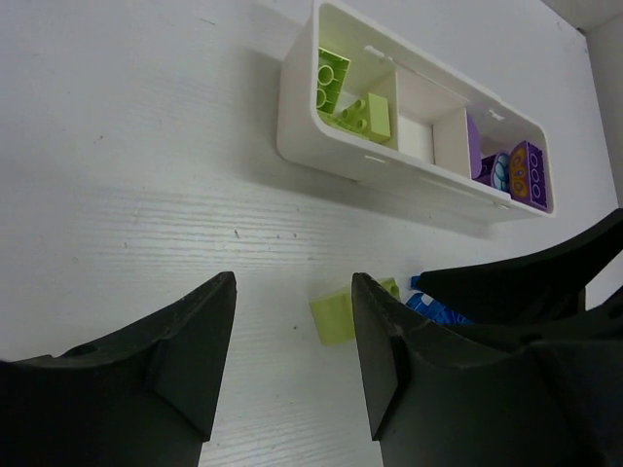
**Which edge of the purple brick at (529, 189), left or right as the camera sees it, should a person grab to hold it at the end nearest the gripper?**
left

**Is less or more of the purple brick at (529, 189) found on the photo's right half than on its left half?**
more

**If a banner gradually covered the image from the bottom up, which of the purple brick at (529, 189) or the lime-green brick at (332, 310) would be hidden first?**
the lime-green brick

